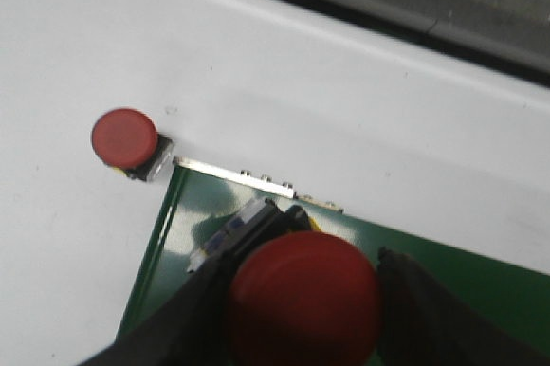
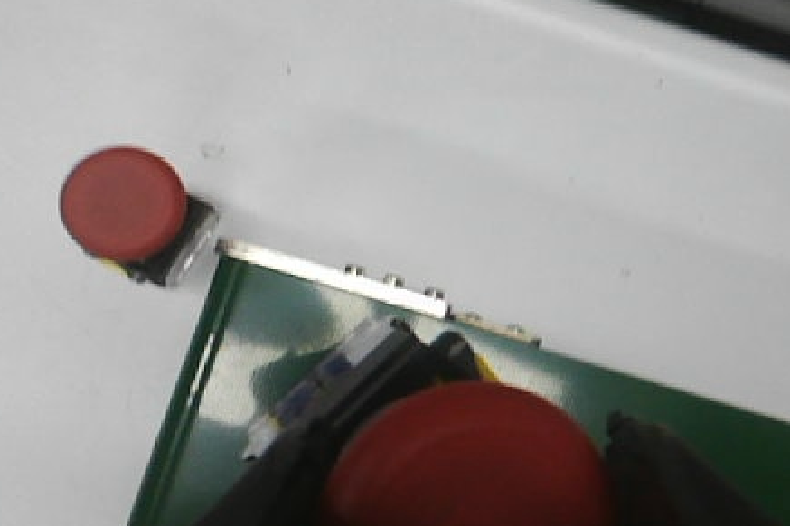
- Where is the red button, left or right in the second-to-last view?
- left
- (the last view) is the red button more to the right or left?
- left
